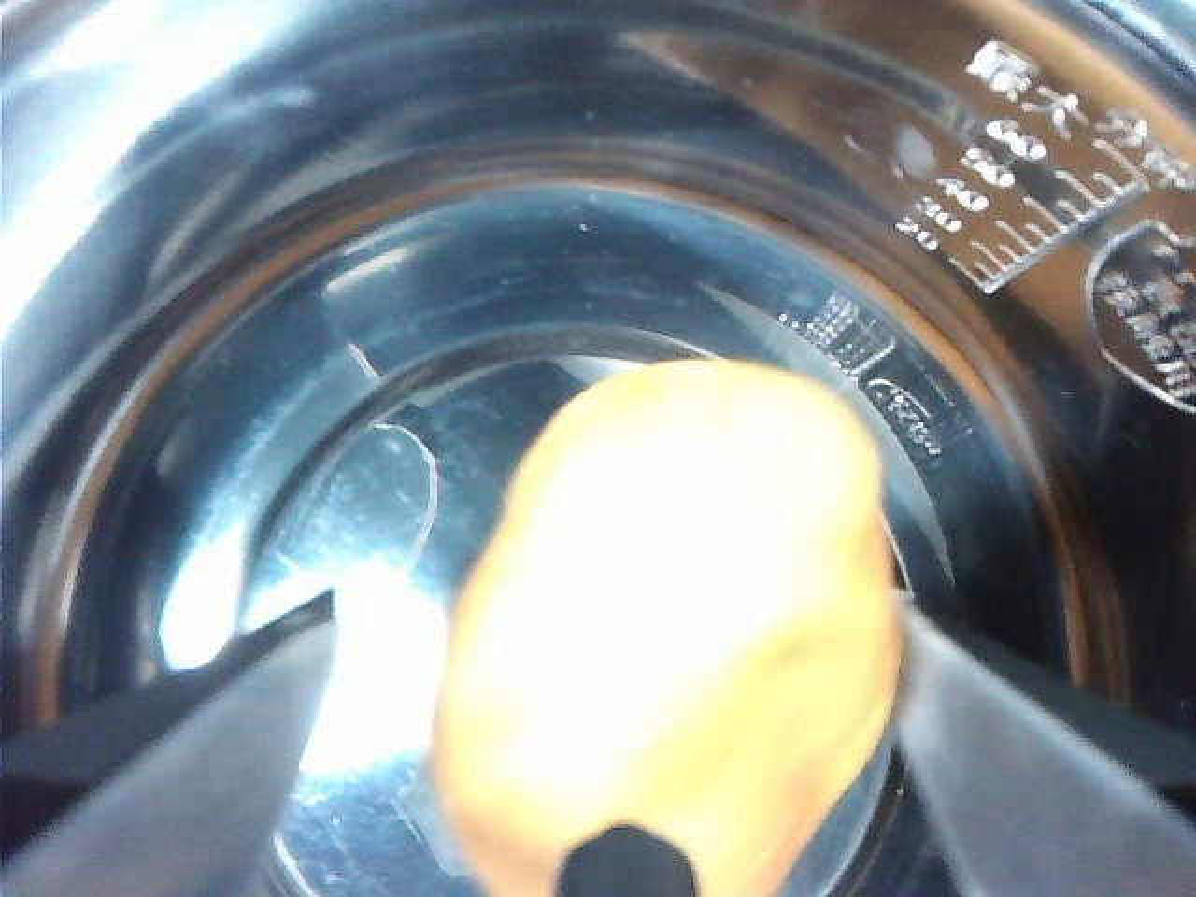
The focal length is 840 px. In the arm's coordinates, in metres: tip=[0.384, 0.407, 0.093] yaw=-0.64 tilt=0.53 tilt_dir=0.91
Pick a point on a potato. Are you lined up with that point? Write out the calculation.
Potato: at (673, 626)
Spot straight below the gripper: (612, 608)
Offset right in the picture ≈ 0.006 m
Offset up in the picture ≈ 0.000 m
Picture right, in the arm's axes = (cos(yaw), sin(yaw)) = (cos(-0.64), sin(-0.64)) = (0.802, -0.597)
Picture up, in the arm's axes = (-sin(yaw), cos(yaw)) = (0.597, 0.802)
Move = offset right · picture right + offset up · picture up = 0.006 · (0.802, -0.597) + 0.000 · (0.597, 0.802) = (0.005, -0.004) m
Goal = tip + move = (0.384, 0.407) + (0.005, -0.004) = (0.389, 0.403) m
Length of the move = √(0.005² + (-0.004)²) = 0.006 m
Lined up (within 0.02 m)? 0.006 < 0.02, so yes
